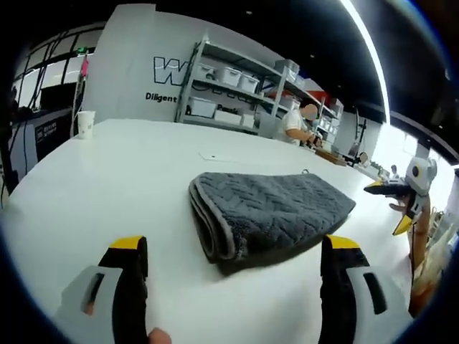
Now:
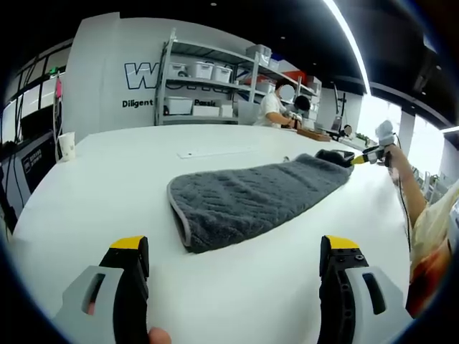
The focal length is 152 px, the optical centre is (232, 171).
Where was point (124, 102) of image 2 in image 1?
[148, 94]
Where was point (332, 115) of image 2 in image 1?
[350, 140]
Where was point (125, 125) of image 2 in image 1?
[145, 117]
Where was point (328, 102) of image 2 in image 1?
[348, 126]
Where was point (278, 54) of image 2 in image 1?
[305, 71]
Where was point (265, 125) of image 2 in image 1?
[285, 141]
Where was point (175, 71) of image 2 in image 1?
[203, 72]
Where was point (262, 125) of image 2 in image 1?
[282, 140]
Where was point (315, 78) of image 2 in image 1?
[337, 100]
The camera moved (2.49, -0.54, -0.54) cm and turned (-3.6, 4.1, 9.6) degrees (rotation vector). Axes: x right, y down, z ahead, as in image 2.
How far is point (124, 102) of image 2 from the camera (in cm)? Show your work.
Match in image 1: (148, 94)
Lens distortion: too large to triangulate
Depth by eye: about 176.0 cm
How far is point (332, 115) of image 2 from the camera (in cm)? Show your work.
Match in image 1: (350, 140)
Lens distortion: too large to triangulate
Depth by eye: about 467.9 cm
